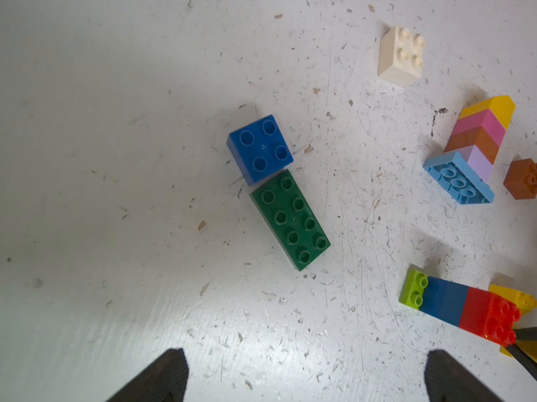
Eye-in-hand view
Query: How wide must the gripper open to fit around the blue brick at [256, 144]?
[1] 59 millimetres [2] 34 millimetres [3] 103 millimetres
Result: [2] 34 millimetres
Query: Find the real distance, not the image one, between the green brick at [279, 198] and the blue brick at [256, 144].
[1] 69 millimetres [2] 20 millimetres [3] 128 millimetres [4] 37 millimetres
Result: [4] 37 millimetres
